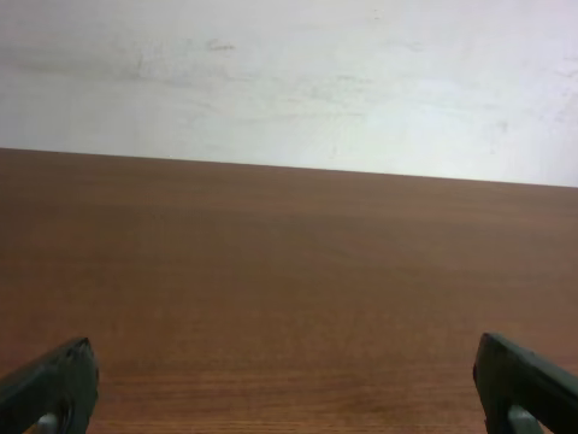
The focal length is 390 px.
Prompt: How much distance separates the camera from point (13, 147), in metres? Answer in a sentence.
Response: Point (13, 147) appears at a camera distance of 0.587 metres.

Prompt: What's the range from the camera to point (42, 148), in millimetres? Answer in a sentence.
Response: The distance between the lens and point (42, 148) is 591 millimetres.

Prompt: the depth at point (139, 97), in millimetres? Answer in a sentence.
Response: From the viewpoint of this photo, point (139, 97) is 563 millimetres away.

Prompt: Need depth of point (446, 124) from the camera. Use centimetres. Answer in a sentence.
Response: Seen from the camera, point (446, 124) lies at a depth of 61.6 centimetres.

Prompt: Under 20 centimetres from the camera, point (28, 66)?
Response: nope

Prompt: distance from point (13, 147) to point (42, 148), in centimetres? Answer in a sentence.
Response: The actual distance between point (13, 147) and point (42, 148) is close to 4.2 centimetres.

